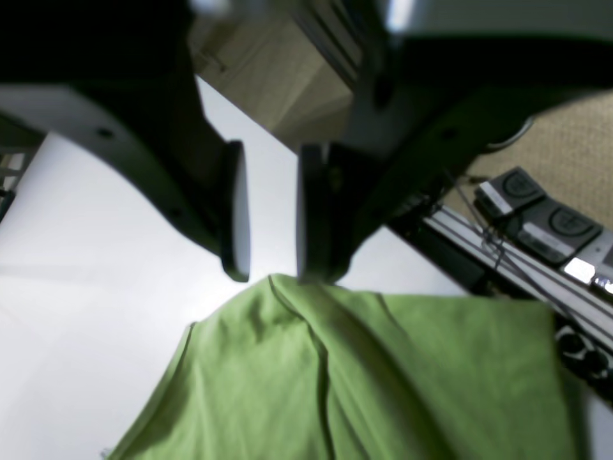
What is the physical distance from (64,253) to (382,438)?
49.8cm

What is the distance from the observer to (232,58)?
1.896m

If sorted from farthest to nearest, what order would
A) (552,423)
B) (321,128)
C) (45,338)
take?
(321,128), (45,338), (552,423)

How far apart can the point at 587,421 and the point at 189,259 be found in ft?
0.864

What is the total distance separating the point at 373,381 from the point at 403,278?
4.8 centimetres

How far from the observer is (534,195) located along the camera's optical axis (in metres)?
0.793

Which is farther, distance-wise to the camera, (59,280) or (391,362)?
(59,280)

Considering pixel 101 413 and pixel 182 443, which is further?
pixel 101 413

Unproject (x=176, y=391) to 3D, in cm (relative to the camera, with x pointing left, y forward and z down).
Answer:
(8.3, 21.3, 10.3)

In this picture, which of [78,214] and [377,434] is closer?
[377,434]

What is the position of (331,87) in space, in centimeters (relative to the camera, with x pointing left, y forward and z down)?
(-9.3, 132.8, -54.5)

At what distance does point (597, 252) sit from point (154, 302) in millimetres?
790

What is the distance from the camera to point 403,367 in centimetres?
14.2

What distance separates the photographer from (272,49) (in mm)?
1671

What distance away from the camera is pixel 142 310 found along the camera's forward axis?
307 mm

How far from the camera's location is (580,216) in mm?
734

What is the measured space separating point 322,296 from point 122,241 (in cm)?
30.3

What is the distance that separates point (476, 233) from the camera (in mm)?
835

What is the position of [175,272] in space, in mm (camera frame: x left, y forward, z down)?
(117, 298, 38)

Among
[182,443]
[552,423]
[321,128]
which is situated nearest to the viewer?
[552,423]

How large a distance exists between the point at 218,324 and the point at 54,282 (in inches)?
14.86

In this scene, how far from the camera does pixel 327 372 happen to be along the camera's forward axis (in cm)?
16.0

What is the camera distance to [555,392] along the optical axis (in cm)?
12.0
